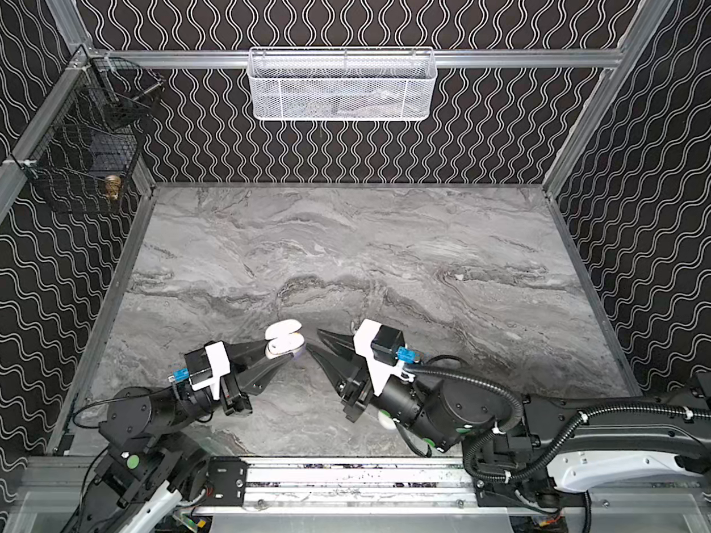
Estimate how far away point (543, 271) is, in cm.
104.8
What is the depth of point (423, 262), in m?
1.065
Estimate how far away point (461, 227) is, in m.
1.140
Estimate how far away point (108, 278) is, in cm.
109.1
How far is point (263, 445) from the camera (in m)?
0.806
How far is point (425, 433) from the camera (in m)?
0.488
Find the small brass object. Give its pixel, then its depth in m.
(112, 183), 0.825 m
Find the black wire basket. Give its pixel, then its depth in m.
(96, 124), 1.018 m
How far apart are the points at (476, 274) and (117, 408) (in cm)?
83.0
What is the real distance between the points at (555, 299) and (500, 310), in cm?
14.0
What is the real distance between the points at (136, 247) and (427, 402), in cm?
88.4
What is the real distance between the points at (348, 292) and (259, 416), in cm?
33.8
